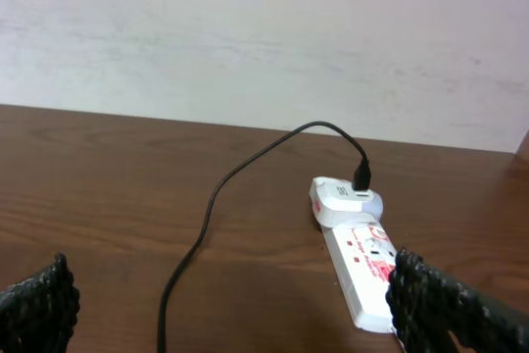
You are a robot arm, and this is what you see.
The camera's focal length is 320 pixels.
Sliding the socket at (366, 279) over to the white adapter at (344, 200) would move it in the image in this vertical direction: up.
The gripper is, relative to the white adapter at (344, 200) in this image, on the left.
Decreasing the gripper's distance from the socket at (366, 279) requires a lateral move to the right.
